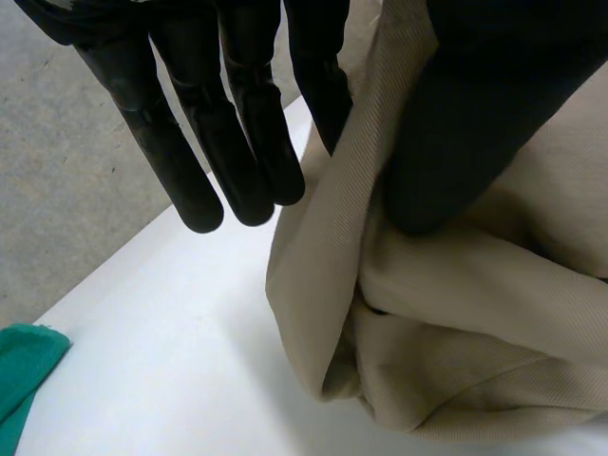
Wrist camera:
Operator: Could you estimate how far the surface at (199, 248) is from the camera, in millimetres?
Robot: roughly 401 millimetres
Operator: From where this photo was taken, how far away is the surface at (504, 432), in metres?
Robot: roughly 0.129 metres
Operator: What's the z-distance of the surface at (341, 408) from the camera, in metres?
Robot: roughly 0.170 metres
